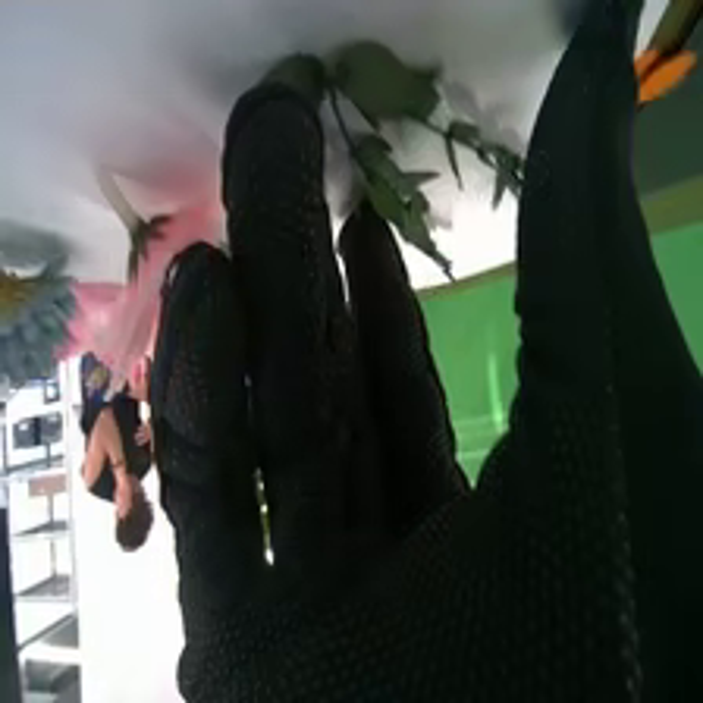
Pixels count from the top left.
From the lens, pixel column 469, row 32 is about 0.079 metres away.
